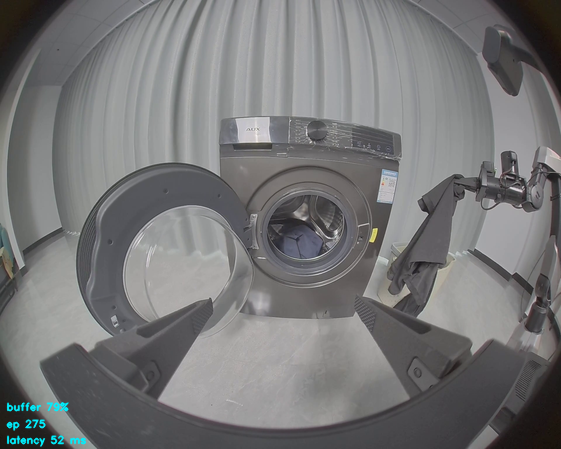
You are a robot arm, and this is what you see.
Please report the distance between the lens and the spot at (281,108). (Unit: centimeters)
Its depth is about 77.7 cm.
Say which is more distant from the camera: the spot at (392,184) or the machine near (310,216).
The machine near (310,216) is more distant.
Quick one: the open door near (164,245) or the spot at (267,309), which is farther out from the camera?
The spot at (267,309), by depth.
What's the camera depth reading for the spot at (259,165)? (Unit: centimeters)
Approximately 43.7 cm.
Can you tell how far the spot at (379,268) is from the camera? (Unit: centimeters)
106.3 cm, roughly.
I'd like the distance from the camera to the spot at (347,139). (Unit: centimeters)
38.8 cm, roughly.
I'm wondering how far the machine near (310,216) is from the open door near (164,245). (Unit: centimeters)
My estimate is 66.2 cm.
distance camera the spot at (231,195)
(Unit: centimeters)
Somewhere near 38.0 cm.
